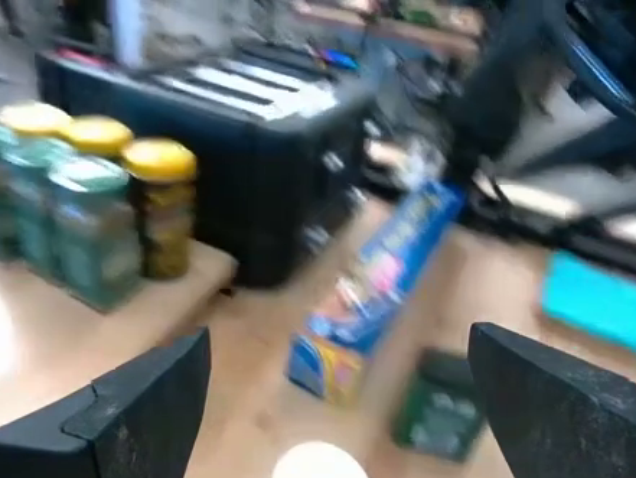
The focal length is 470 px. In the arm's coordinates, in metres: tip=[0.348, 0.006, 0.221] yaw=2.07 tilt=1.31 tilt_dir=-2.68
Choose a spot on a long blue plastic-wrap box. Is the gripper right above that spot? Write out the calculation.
Long blue plastic-wrap box: pixel (382, 289)
Where the gripper would land: below the picture
Offset right in the picture ≈ 0.092 m
Offset up in the picture ≈ 0.246 m
Picture right, in the arm's axes = (cos(yaw), sin(yaw)) = (cos(2.07), sin(2.07)) = (-0.479, 0.878)
Picture up, in the arm's axes = (-sin(yaw), cos(yaw)) = (-0.878, -0.479)
Move = offset right * picture right + offset up * picture up = 0.092 * (-0.479, 0.878) + 0.246 * (-0.878, -0.479) = (-0.260, -0.037) m
New position = tip + move = (0.348, 0.006) + (-0.260, -0.037) = (0.088, -0.031) m
Distance to move = sqrt((-0.260)^2 + (-0.037)^2) = 0.263 m
Lined up (within 0.02 m)? 0.263 >= 0.02, so no
